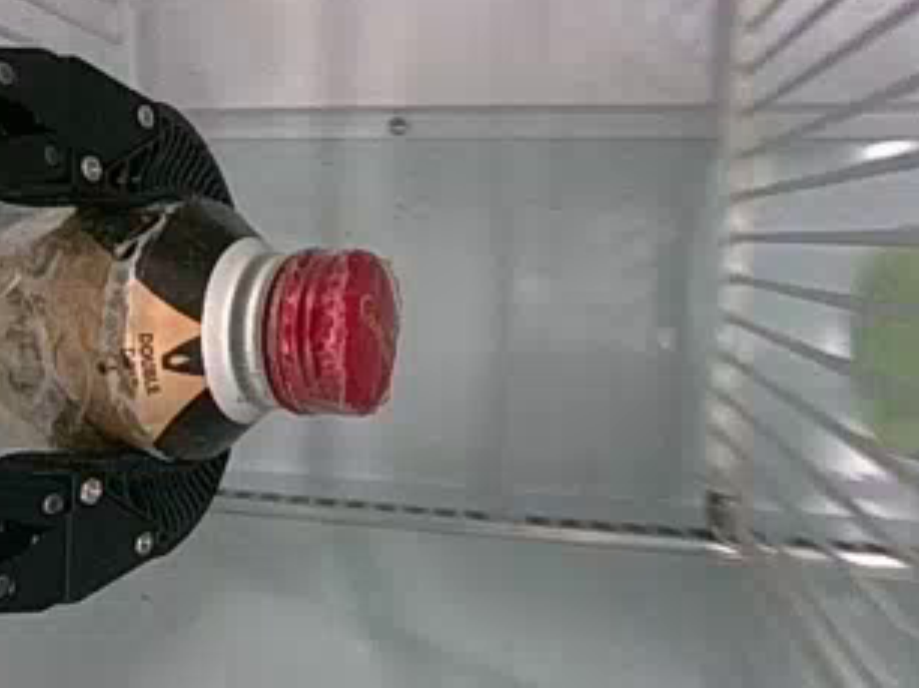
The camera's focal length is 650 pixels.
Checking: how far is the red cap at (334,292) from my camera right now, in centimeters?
14.6 cm

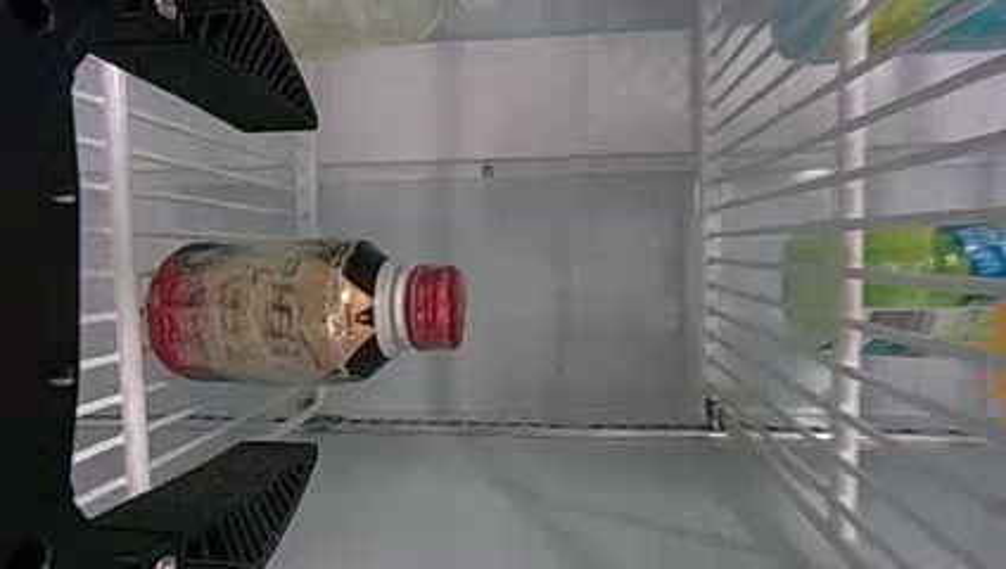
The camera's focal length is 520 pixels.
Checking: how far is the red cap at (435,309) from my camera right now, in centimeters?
21.4 cm

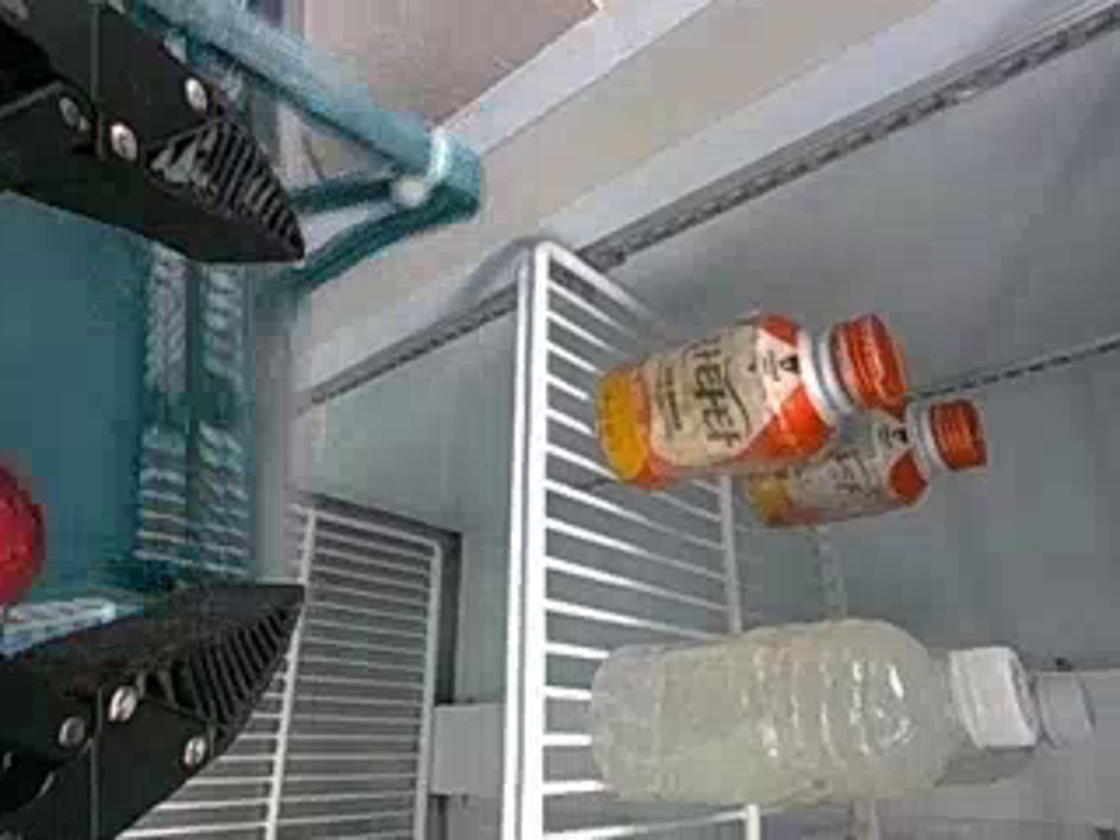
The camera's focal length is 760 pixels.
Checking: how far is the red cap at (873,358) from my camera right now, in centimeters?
29.5 cm

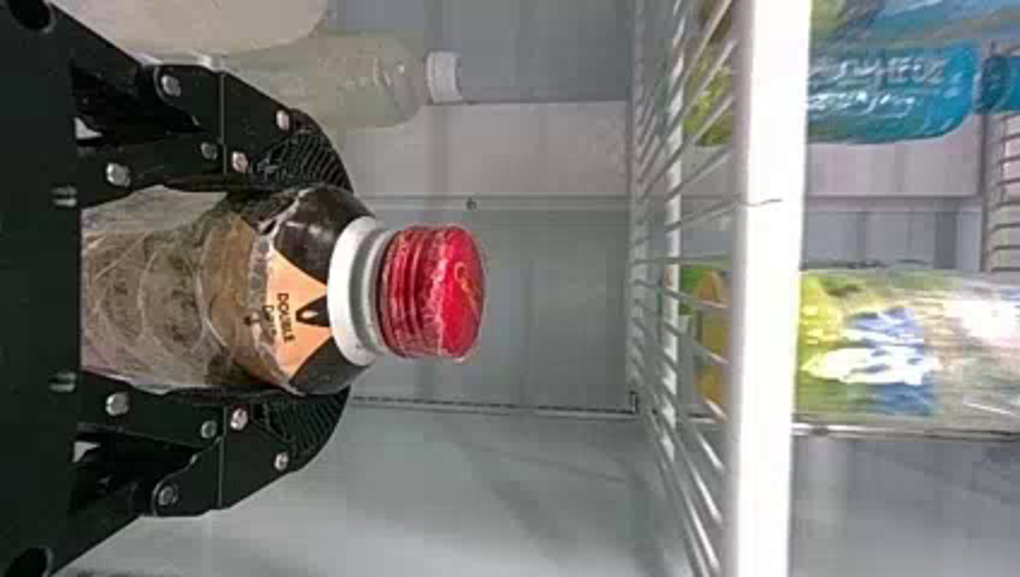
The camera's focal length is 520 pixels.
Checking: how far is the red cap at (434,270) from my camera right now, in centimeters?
14.7 cm

